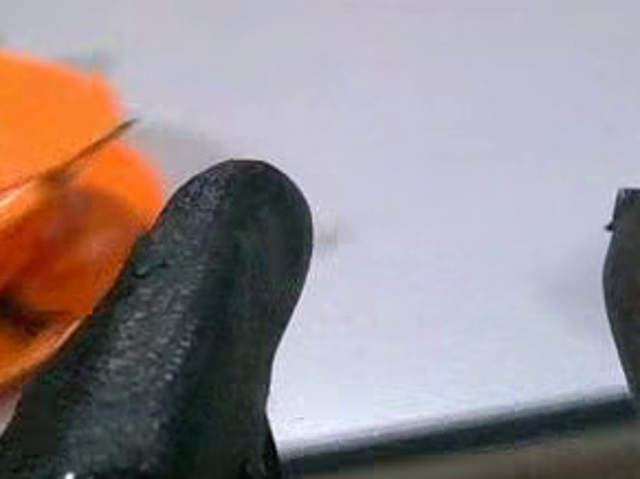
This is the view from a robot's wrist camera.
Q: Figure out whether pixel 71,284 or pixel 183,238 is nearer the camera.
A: Going with pixel 183,238.
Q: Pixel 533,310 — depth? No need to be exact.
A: Approximately 28 cm.
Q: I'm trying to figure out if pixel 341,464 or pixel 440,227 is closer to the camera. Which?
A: Pixel 341,464 sits closer.
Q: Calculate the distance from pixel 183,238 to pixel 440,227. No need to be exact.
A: ~26 cm
